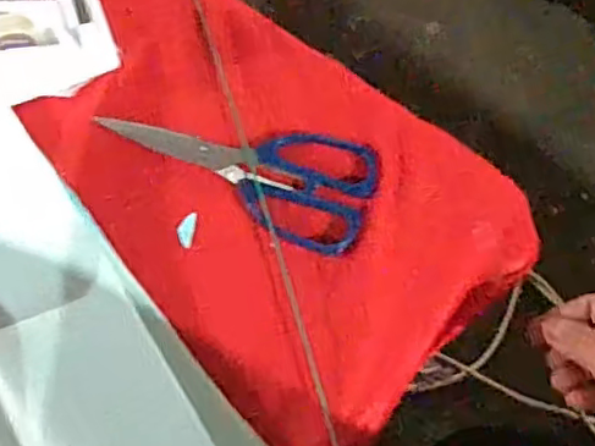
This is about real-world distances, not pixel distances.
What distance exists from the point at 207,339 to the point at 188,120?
0.143 metres

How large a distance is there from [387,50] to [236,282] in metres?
0.896

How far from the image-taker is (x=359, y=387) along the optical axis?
41.7cm

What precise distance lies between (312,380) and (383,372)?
0.041 meters

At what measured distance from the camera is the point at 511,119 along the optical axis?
1.132 meters

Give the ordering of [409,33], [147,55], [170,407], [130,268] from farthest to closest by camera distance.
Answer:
[409,33] > [147,55] > [130,268] > [170,407]

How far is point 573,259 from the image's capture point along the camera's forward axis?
107.5 cm

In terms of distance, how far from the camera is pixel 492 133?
115.8 cm

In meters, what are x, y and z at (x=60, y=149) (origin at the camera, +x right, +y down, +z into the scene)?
(-0.150, -0.046, 0.457)

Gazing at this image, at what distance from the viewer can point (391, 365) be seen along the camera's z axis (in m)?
0.426

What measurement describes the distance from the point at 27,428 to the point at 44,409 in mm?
13

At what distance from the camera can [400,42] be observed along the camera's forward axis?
123.5 centimetres

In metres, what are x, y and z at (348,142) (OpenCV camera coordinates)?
(0.032, -0.051, 0.464)

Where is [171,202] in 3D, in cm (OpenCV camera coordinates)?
(-7.9, -1.3, 45.8)

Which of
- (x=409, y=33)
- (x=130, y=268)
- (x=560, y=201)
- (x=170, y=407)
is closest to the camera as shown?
(x=170, y=407)

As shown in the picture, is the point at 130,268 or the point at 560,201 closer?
the point at 130,268

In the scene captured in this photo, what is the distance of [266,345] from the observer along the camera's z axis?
1.392 feet

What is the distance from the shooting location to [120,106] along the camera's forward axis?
0.471m

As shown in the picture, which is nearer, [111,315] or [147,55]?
[111,315]

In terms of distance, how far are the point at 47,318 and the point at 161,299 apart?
0.066 m

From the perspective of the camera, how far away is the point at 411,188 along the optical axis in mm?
453
